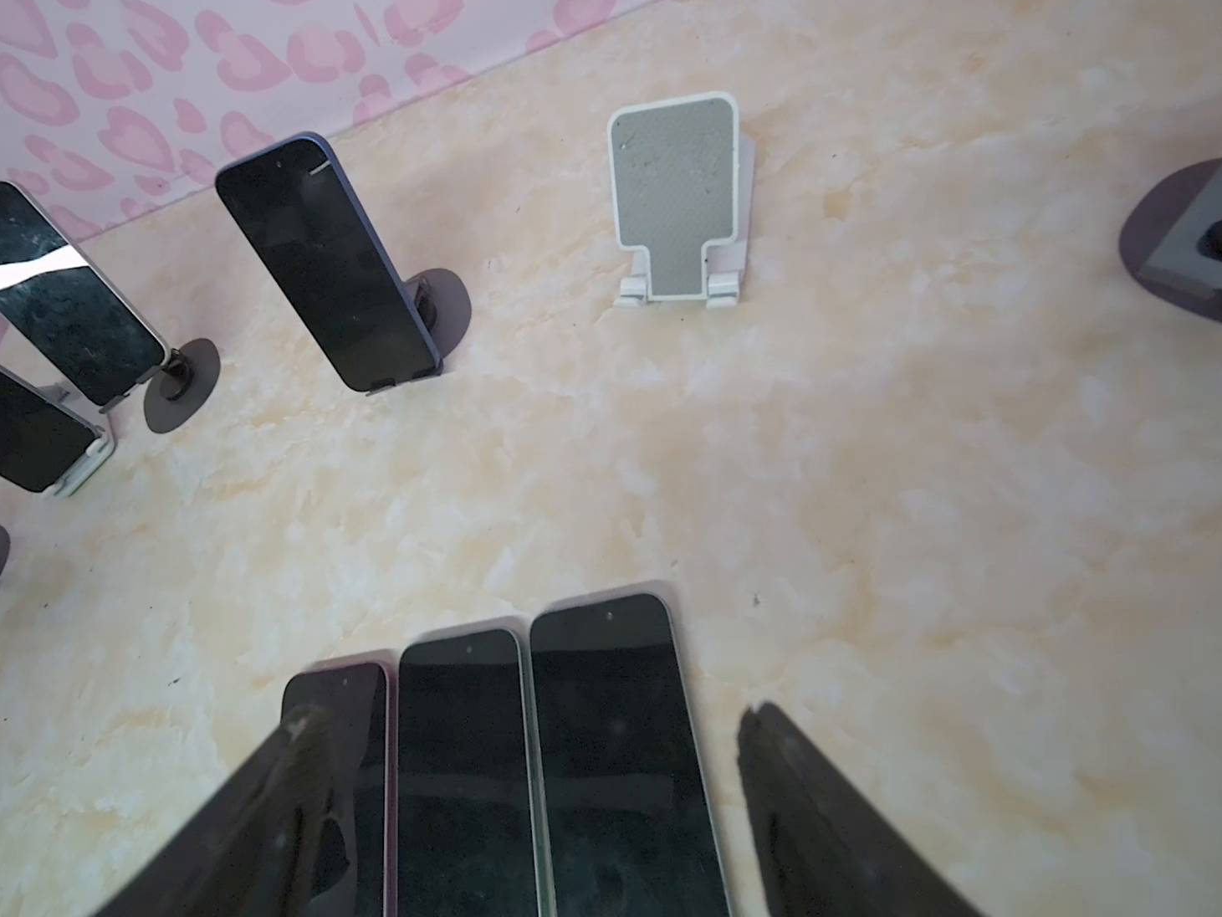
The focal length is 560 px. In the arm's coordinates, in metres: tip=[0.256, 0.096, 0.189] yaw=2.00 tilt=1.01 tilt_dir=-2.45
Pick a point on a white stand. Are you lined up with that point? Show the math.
White stand: at (726, 256)
Going straight down, the gripper lands at: (686, 737)
Offset right in the image ~ 0.055 m
Offset up in the image ~ 0.224 m
Image right, in the arm's axes = (cos(yaw), sin(yaw)) = (cos(2.00), sin(2.00)) = (-0.416, 0.909)
Image up, in the arm's axes = (-sin(yaw), cos(yaw)) = (-0.909, -0.416)
Move = offset right * image right + offset up * image up = 0.055 * (-0.416, 0.909) + 0.224 * (-0.909, -0.416) = (-0.226, -0.043) m
Target = tip + move = (0.256, 0.096) + (-0.226, -0.043) = (0.030, 0.053) m
Distance to move = sqrt((-0.226)**2 + (-0.043)**2) = 0.230 m
Lined up (within 0.02 m)? 0.230 >= 0.02, so no
